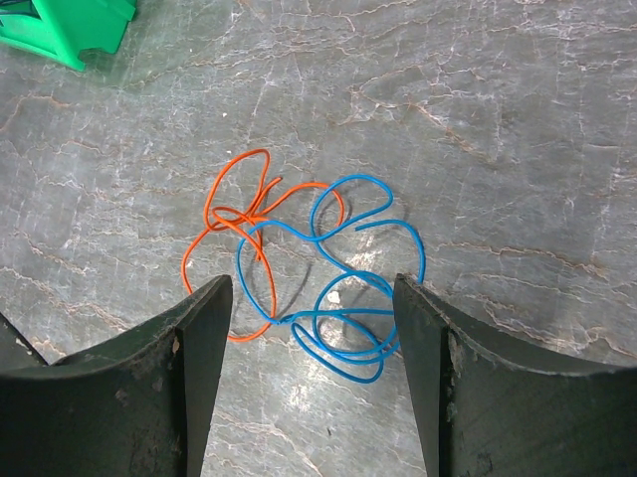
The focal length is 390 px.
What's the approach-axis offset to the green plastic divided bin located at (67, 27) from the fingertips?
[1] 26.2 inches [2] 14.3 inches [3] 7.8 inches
[3] 7.8 inches
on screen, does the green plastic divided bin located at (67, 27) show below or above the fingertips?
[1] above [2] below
[1] above
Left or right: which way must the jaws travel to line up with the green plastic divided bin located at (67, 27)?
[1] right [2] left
[2] left
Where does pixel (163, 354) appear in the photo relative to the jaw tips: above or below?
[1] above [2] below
[2] below
